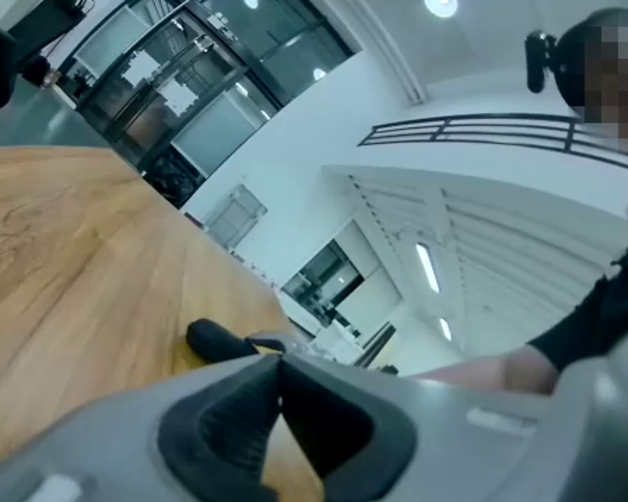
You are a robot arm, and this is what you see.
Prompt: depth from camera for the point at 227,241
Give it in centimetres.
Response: 311.8 centimetres

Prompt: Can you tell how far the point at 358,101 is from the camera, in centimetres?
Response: 318.5 centimetres

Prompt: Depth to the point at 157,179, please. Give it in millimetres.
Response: 2344 millimetres

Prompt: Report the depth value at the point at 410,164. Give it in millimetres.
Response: 2007 millimetres

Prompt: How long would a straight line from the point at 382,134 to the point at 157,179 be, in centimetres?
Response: 345.3 centimetres

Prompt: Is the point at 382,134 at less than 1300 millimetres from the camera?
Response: No

